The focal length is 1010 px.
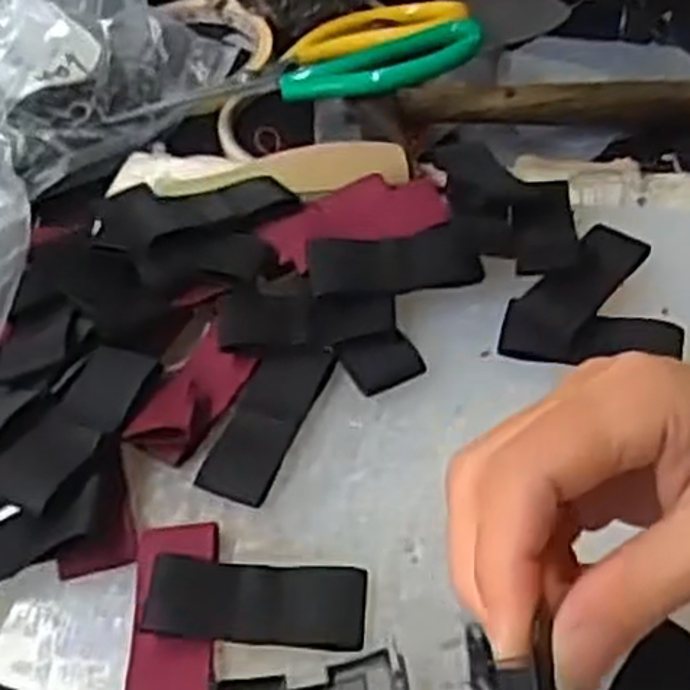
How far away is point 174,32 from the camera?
1.759 feet

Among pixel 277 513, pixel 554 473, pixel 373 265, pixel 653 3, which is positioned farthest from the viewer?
pixel 653 3

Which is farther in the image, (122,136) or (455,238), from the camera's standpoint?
(122,136)

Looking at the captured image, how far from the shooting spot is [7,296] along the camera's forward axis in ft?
1.272

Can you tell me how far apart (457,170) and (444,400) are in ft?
0.372

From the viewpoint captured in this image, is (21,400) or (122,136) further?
(122,136)

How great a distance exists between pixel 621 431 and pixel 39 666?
20.5 cm

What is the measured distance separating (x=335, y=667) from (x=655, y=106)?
0.328 metres

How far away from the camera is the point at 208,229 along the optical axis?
0.399 m

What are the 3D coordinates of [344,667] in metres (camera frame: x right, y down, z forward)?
(0.001, 0.098, 0.317)

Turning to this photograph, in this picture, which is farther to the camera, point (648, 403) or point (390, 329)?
point (390, 329)

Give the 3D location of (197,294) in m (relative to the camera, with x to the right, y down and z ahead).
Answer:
(-0.055, -0.019, 0.393)

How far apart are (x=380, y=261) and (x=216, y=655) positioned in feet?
0.510

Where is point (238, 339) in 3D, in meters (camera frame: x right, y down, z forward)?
(-0.038, -0.002, 0.380)

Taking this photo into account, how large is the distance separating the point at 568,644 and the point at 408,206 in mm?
230

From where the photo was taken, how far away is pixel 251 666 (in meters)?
0.320

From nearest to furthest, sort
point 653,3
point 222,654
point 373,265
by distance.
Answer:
1. point 222,654
2. point 373,265
3. point 653,3

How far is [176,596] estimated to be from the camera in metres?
0.329

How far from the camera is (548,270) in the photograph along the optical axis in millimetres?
384

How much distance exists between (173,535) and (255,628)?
0.145ft

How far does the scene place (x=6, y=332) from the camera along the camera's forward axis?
393mm

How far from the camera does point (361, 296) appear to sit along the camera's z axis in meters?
0.385

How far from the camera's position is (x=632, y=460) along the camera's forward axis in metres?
0.231
